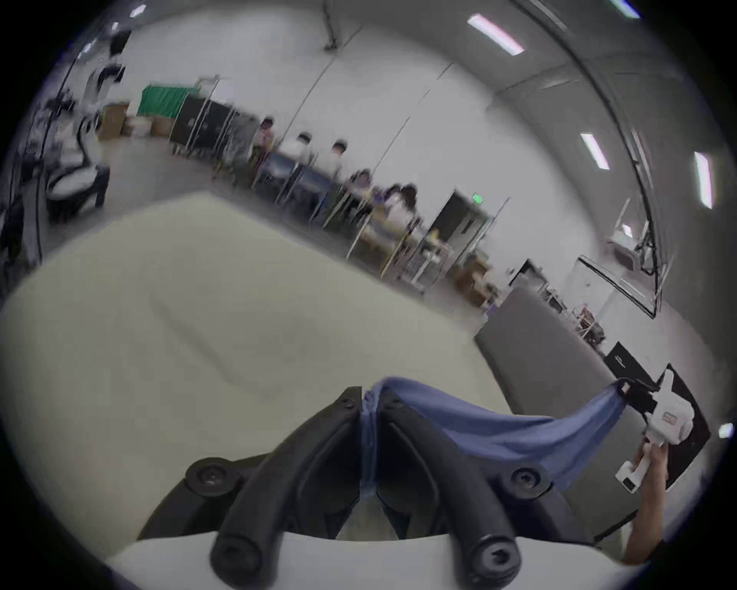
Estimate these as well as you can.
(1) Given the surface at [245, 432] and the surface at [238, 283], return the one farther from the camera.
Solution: the surface at [238, 283]
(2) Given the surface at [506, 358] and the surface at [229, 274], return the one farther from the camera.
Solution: the surface at [506, 358]
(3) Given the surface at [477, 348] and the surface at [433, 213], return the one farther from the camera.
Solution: the surface at [433, 213]
